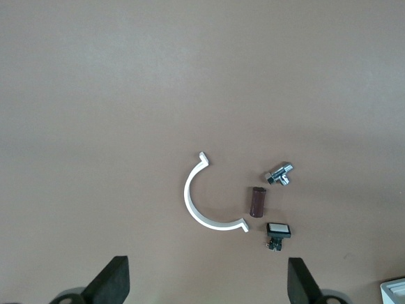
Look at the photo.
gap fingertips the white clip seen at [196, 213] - 44.0 cm
